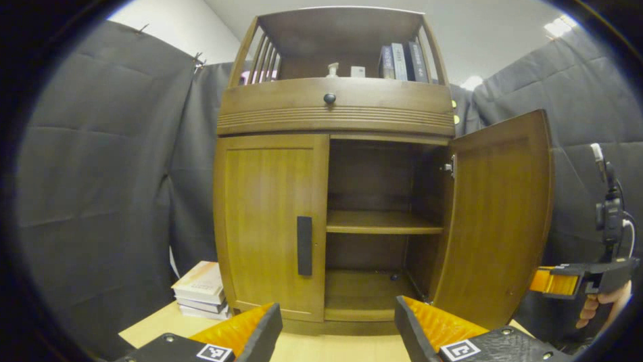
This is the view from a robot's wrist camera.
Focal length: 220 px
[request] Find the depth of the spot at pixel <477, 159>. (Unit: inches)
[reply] ~12.8 inches
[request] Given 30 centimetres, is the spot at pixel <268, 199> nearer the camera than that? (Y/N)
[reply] N
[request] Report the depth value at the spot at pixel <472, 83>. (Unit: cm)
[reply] ~116.2 centimetres
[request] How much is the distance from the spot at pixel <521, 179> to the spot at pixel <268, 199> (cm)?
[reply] ~49.1 centimetres
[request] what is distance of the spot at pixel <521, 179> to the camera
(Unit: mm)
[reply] ~205 millimetres
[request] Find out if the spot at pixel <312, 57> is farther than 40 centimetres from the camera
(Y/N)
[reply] Y
